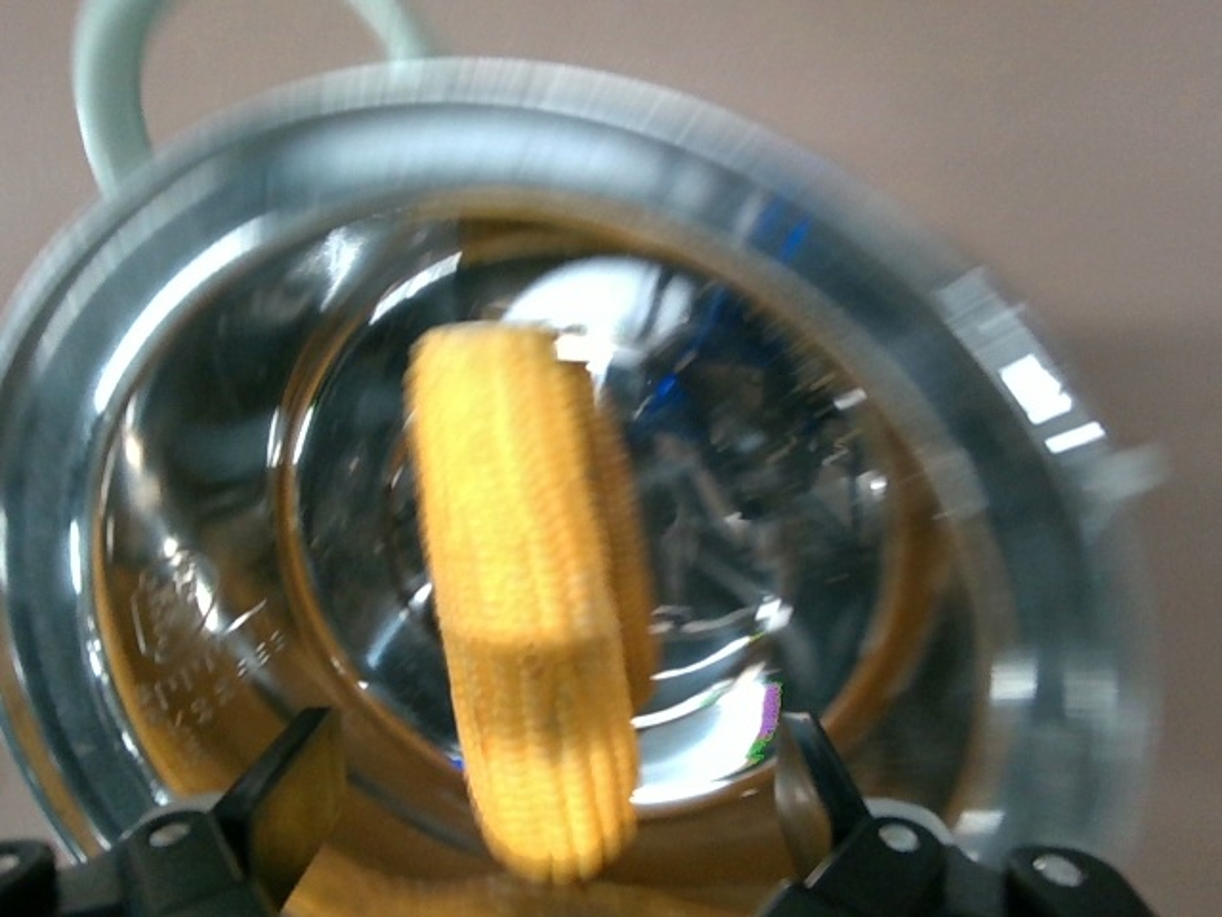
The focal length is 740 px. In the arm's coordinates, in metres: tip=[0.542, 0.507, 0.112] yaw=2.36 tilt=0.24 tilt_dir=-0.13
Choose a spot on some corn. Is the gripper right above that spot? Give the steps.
Corn: pixel (524, 610)
Spot straight below the gripper: (571, 720)
Error right in the image ≈ -0.010 m
Error up in the image ≈ 0.025 m
Image right, in the arm's axes = (cos(yaw), sin(yaw)) = (cos(2.36), sin(2.36)) = (-0.710, 0.704)
Image up, in the arm's axes = (-sin(yaw), cos(yaw)) = (-0.704, -0.710)
Move = error right × image right + error up × image up = -0.010 × (-0.710, 0.704) + 0.025 × (-0.704, -0.710) = (-0.011, -0.025) m
Goal = tip + move = (0.542, 0.507) + (-0.011, -0.025) = (0.531, 0.482) m
Distance to move = √((-0.011)² + (-0.025)²) = 0.027 m
Lined up (within 0.02 m)? 0.027 ≥ 0.02, so no
